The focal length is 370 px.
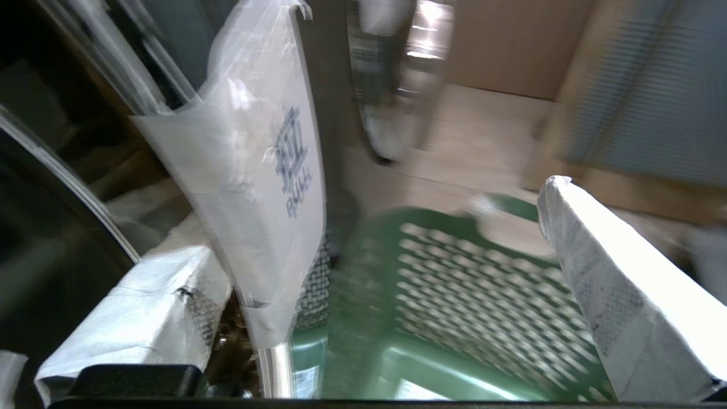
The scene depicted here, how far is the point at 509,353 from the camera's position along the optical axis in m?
0.468

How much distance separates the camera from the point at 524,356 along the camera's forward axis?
45.5 cm

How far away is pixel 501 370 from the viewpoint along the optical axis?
486mm
